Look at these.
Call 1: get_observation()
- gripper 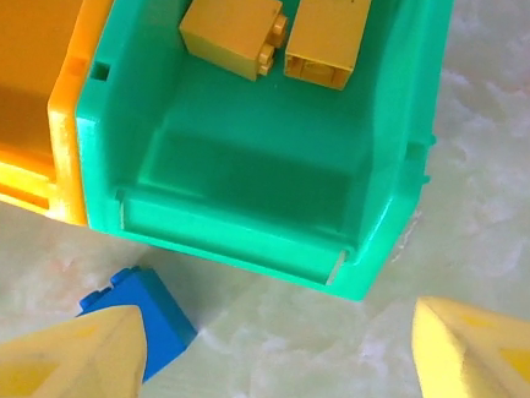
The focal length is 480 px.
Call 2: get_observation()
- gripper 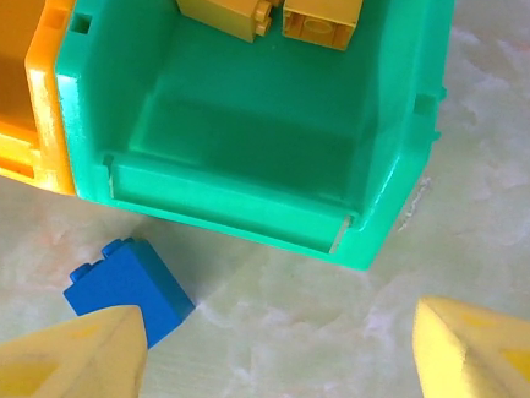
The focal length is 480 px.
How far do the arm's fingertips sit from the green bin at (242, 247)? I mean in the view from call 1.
It measures 0.103 m.
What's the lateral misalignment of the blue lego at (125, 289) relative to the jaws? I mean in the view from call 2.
0.058 m left or so.
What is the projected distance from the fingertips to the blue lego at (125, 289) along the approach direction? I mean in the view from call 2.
0.075 m from the fingertips.
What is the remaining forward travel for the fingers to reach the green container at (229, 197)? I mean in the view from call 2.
0.085 m more.
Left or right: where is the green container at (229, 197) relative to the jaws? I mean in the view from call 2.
The answer is left.
